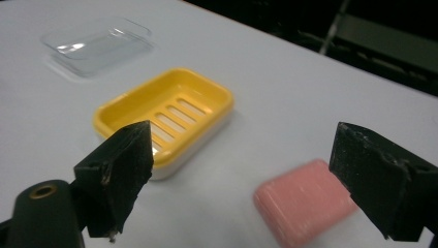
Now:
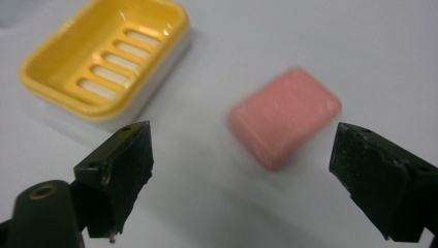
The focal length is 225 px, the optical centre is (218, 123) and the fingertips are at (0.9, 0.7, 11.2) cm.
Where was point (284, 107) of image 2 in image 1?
[309, 192]
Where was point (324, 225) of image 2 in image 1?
out of view
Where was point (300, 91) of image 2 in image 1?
[323, 181]
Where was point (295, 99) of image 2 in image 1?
[319, 187]
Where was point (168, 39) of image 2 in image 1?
[214, 114]
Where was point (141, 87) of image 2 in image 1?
[183, 148]
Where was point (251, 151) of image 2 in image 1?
[273, 228]
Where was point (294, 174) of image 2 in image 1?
out of view
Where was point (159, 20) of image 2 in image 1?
[209, 97]
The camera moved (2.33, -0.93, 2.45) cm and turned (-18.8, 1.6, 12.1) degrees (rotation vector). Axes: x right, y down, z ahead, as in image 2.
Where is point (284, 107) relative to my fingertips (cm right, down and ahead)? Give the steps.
Same point in image 1: (309, 192)
Lens distortion: small
Corrected for the turn = (309, 192) rotated by (18.8, -1.6, -12.1) degrees = (303, 97)
Parallax in x = 303 - 284 = 19 px
Pixels from centre = 303 - 218 = 85 px
Depth = (focal length * move right - pixels from centre * move ahead) / parallax = (225 * 2.33 - 85 * 2.45) / 19 = (524.25 - 208.25) / 19 = 316 / 19 = 16.6 cm
Right of the camera = (x - centre x) * depth / focal length = (284 - 218) * 16.6 / 225 = 4.9 cm
Down from the camera = (y - centre y) * depth / focal length = (107 - 123) * 16.6 / 225 = -1.2 cm
From the fingertips = (right, down, depth) - fingertips = (4.9, -1.2, 16.6) - (0.9, 0.7, 11.2) = (4.0, -1.9, 5.4) cm
If I closed now, would that point be between the fingertips? no
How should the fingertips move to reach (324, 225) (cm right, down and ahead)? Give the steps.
Same point in image 1: out of view, so can't triangulate
Estimated depth ≈ 15.5 cm
Right of the camera = (x - centre x) * depth / focal length = (324 - 218) * 15.5 / 225 = 7.3 cm
Down from the camera = (y - centre y) * depth / focal length = (225 - 123) * 15.5 / 225 = 7.0 cm
From the fingertips = (right, down, depth) - fingertips = (7.3, 7.0, 15.5) - (0.9, 0.7, 11.2) = (6.4, 6.3, 4.3) cm
If I closed now, would that point be between the fingertips? no
